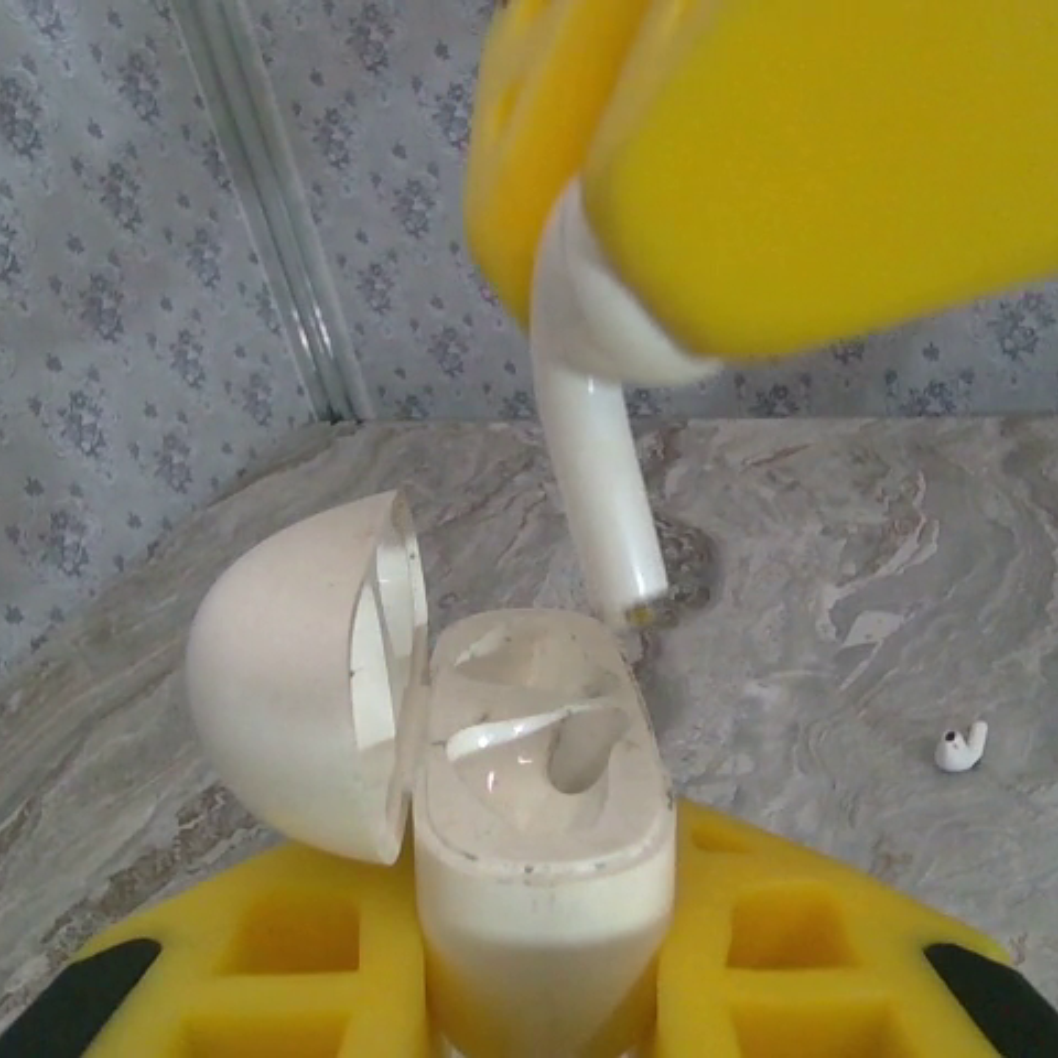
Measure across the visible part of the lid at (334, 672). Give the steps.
True size ≈ 1.7 cm
Opposite edges: (186, 659), (421, 680)
Apparent size = √((421 - 186)² + (680 - 659)²) = 236 px
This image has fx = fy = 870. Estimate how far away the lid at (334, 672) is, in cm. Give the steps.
Distance = focal length × true size / apparent size = 870 × 1.7 / 236 = 6.3 cm
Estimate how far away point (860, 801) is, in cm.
34.4
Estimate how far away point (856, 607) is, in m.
0.44
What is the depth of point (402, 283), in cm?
75.3
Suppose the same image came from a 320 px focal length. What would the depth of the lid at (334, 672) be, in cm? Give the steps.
Distance = focal length × true size / apparent size = 320 × 1.7 / 236 = 2.3 cm
